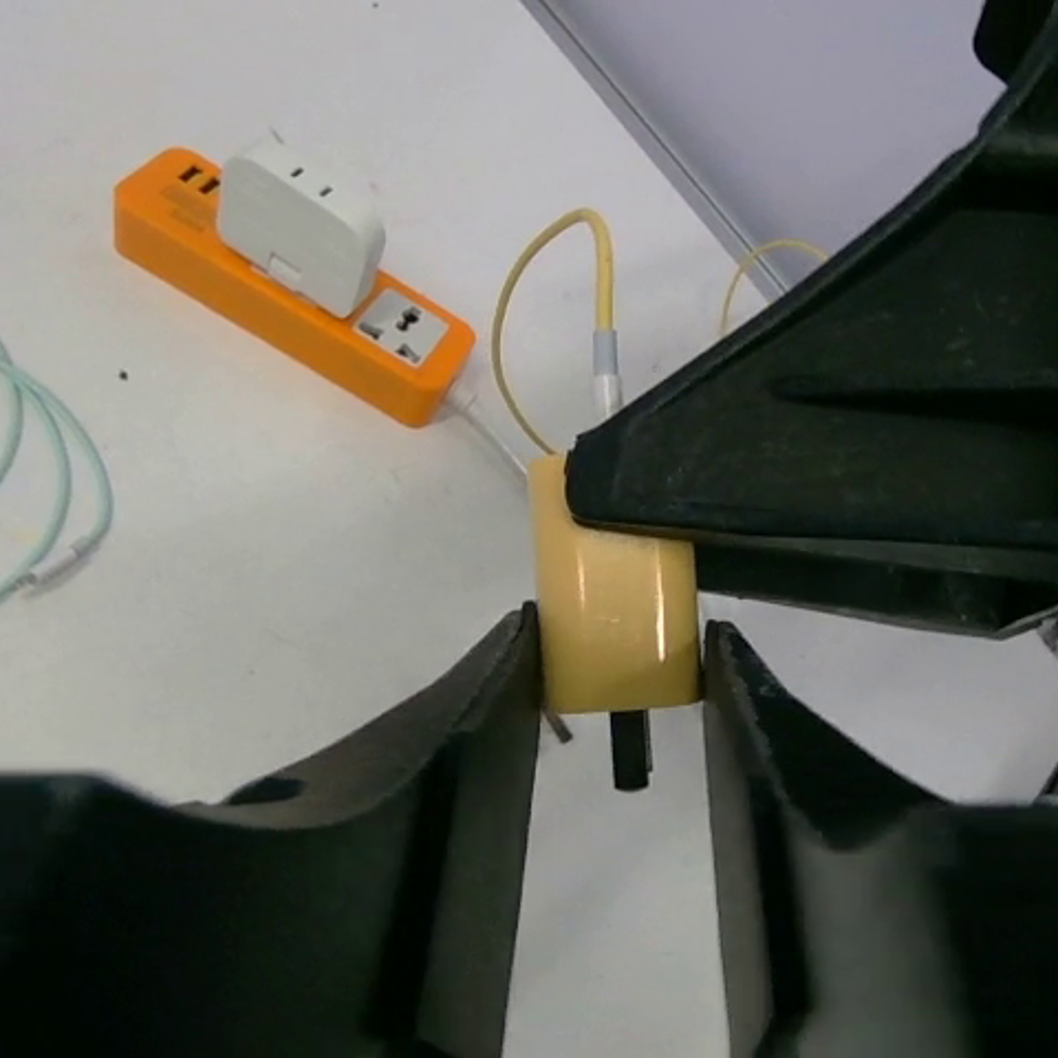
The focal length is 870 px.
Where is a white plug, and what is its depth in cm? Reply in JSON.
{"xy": [298, 221], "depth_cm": 34.1}
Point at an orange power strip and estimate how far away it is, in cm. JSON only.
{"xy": [402, 351], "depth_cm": 38.9}
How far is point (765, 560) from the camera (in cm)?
17.6
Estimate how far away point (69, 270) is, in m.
0.365
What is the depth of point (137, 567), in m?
0.324
